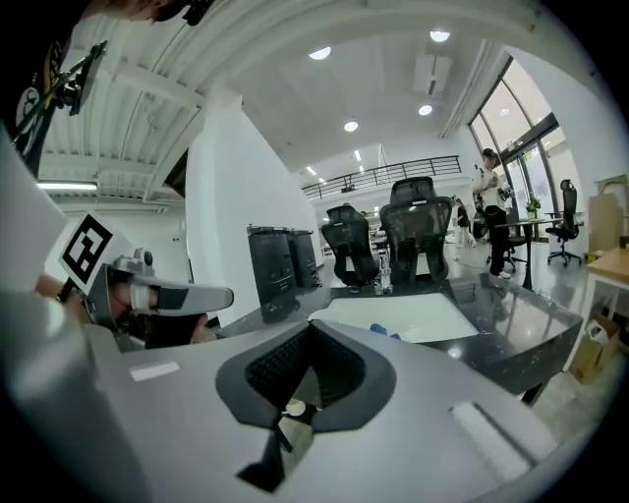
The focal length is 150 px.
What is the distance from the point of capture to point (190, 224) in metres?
1.368

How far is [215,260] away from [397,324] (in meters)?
0.954

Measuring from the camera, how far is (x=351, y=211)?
52.02 inches

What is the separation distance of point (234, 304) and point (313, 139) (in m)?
6.414

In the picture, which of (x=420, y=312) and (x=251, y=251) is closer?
(x=420, y=312)

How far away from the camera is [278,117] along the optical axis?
3986 mm

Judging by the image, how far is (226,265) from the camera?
32.08 inches

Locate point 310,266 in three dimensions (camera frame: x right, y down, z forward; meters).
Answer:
(-0.065, 0.261, 2.180)

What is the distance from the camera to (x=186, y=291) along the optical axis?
0.111m

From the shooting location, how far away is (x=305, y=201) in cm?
394.7

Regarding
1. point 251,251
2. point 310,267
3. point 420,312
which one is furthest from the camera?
point 310,267

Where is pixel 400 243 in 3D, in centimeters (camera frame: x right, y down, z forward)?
(62.5, -4.4, 98.8)

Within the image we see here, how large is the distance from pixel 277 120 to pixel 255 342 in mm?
6169

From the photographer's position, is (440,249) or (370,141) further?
(370,141)

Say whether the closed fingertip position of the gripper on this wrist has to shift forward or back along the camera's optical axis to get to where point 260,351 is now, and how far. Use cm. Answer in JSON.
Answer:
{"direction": "back", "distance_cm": 4.2}

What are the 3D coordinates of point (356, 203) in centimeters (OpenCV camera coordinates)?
(165.9, -180.1, 562.3)

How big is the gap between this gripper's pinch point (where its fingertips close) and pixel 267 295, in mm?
1299

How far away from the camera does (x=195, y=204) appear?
1.316 m

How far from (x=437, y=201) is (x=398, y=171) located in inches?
223.74

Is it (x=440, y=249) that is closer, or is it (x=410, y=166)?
(x=440, y=249)

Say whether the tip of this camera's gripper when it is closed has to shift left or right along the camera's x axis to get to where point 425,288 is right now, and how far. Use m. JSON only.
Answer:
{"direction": "right", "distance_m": 0.462}

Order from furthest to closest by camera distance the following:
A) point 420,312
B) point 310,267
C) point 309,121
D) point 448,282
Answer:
point 309,121
point 310,267
point 448,282
point 420,312

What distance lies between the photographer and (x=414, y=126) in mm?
4092

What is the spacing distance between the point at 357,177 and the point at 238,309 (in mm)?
6414

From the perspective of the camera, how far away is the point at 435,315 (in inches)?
13.51

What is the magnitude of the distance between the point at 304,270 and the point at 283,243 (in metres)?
0.613

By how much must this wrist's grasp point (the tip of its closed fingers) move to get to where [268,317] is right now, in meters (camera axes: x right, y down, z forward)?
(-0.155, 0.191, 0.381)
